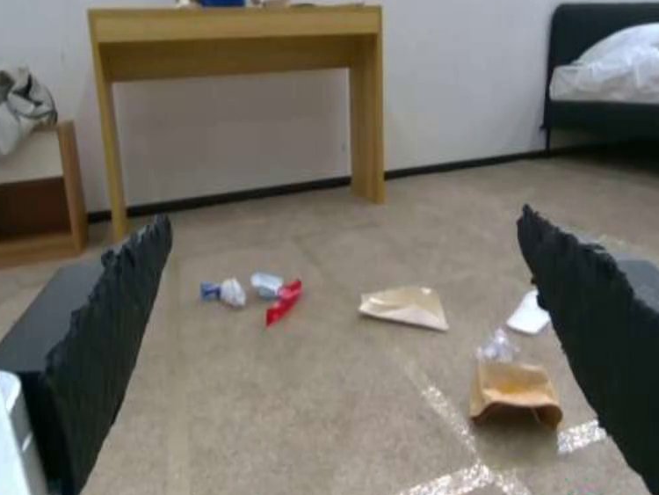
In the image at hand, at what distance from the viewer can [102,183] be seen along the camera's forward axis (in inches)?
88.92

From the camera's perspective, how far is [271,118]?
2.511 metres

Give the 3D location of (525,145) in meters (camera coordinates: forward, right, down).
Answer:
(3.120, 1.407, -0.554)

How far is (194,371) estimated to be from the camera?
1080 mm

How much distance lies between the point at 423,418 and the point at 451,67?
2.318m

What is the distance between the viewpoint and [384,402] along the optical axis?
95.5 centimetres

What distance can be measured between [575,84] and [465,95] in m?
0.772

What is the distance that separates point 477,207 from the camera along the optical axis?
86.60 inches

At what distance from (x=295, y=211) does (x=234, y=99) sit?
0.627 meters

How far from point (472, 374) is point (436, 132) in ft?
6.679

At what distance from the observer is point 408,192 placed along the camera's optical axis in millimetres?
2505

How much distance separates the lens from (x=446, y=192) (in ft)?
8.213

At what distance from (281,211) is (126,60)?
3.172 ft

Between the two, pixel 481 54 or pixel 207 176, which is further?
pixel 481 54

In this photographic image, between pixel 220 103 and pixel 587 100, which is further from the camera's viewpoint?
pixel 587 100

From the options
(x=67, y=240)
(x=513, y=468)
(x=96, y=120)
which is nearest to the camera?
(x=513, y=468)

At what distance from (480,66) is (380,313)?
2.138m

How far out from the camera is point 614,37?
2.894 meters

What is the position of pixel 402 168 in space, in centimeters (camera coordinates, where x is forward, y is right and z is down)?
(282.7, 48.0, -39.3)

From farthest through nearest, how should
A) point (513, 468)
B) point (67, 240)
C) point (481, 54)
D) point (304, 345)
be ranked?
point (481, 54), point (67, 240), point (304, 345), point (513, 468)

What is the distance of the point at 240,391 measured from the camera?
1.004m

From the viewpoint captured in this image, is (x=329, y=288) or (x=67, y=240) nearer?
(x=329, y=288)

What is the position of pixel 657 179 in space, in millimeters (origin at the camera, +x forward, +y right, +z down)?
(2500, 1872, -292)
